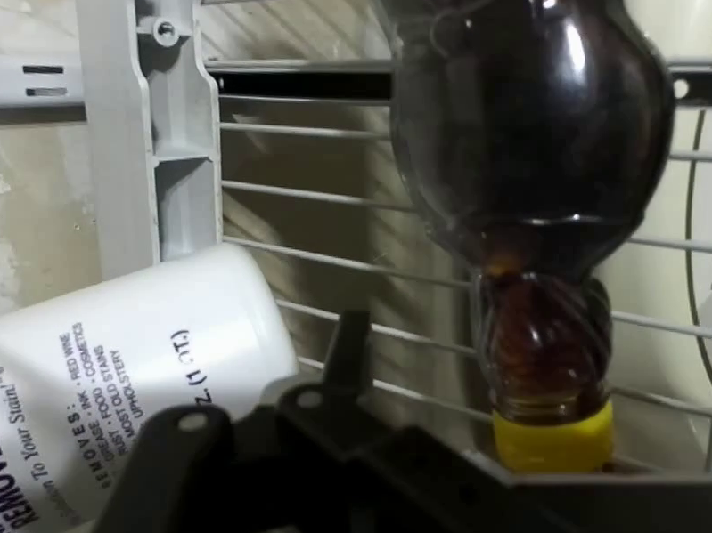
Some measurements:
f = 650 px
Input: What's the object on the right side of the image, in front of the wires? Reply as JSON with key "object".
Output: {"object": "upside-down bottle"}
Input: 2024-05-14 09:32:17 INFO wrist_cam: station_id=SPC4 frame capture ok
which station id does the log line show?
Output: The log line shows station id SPC4.
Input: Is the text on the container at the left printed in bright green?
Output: No, the text on that container is dark, not bright green.
Input: How far does the spot at [141, 53] lie from the point of view of this shot in cm? Leave out the unit.
Output: 26.9
Input: Camera-to-dark bottle at [534, 122] range in cm? Leave out the unit.
Output: 14.6
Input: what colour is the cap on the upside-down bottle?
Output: The cap is yellow.
